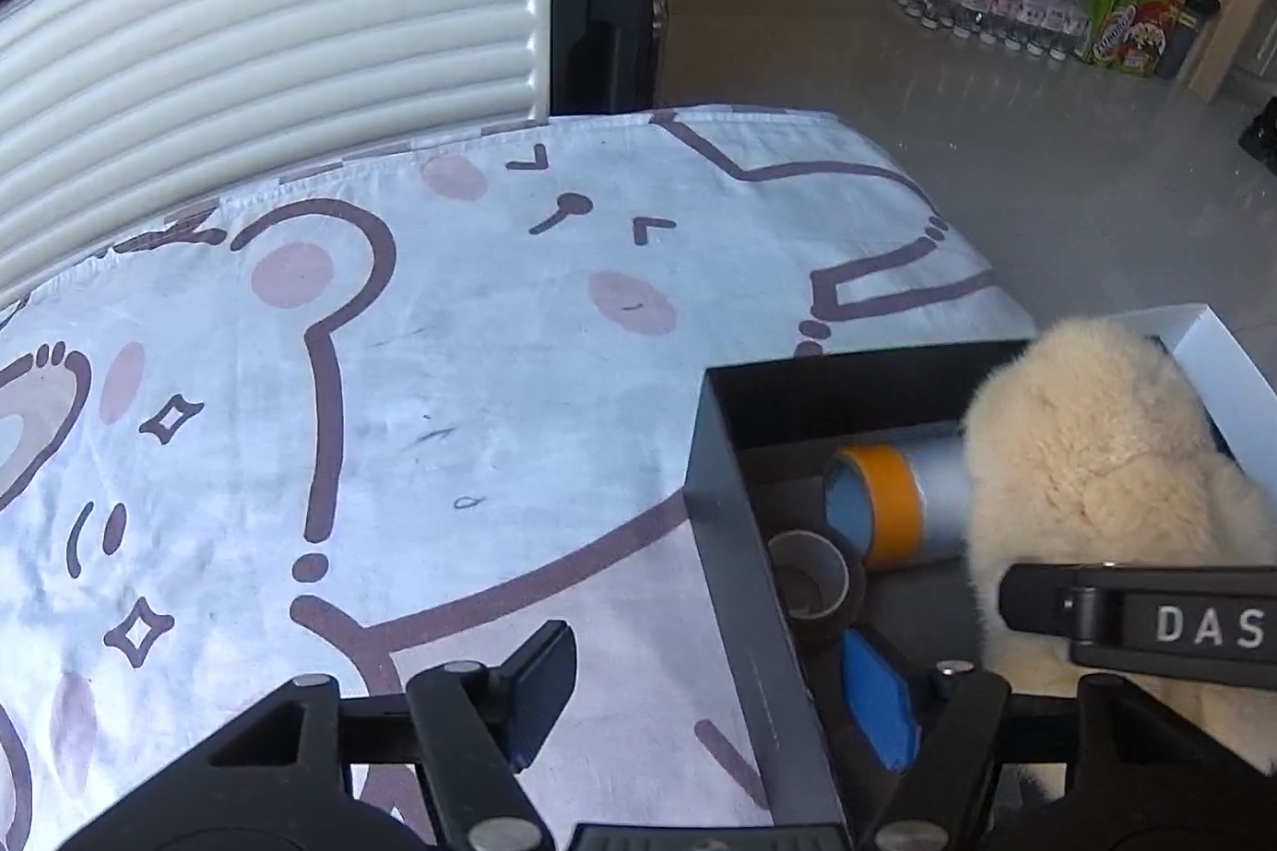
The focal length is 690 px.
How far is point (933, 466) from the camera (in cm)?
21.1
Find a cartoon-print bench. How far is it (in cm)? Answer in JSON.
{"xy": [342, 375], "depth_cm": 25.9}
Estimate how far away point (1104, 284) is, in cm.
65.4
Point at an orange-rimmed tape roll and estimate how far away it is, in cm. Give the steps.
Position in the image: (881, 509)
Opposite edges: (888, 440), (907, 565)
Apparent size = sqrt((907 - 888)^2 + (565 - 440)^2) = 126 px
Physical size: about 4.0 cm
Depth = focal length * physical size / apparent size = 690 * 4.0 / 126 = 21.9 cm
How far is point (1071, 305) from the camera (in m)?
0.619
